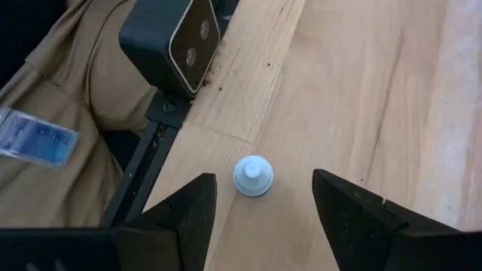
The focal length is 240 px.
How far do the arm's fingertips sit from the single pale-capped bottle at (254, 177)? 0.020 meters
